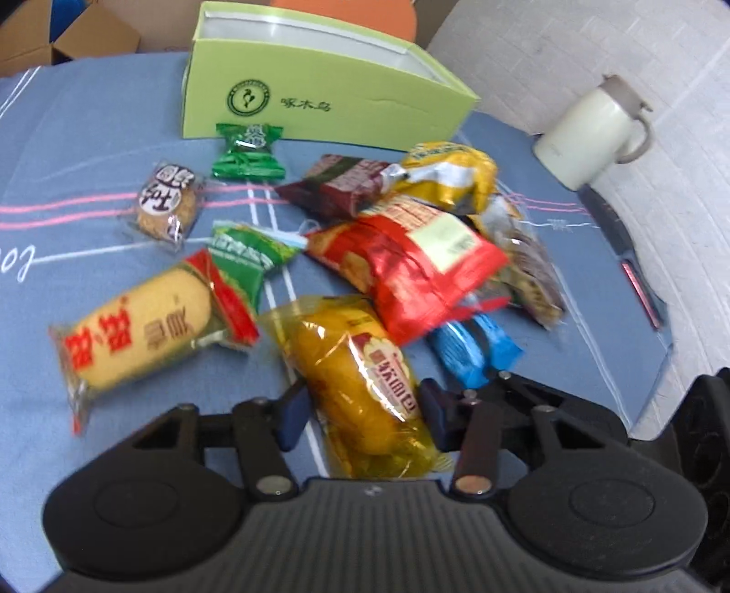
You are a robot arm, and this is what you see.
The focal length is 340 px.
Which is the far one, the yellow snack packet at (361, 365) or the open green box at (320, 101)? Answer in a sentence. Depth comparison of the yellow snack packet at (361, 365) and the open green box at (320, 101): the farther is the open green box.
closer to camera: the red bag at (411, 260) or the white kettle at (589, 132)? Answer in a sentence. Of the two, the red bag at (411, 260) and the white kettle at (589, 132), the one nearest the camera is the red bag.
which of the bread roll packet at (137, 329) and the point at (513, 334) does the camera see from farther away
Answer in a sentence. From the camera's viewpoint, the farther of the bread roll packet at (137, 329) and the point at (513, 334) is the point at (513, 334).
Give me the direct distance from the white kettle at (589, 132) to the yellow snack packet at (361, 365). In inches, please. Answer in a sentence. The white kettle at (589, 132) and the yellow snack packet at (361, 365) sit about 24.9 in from each other.
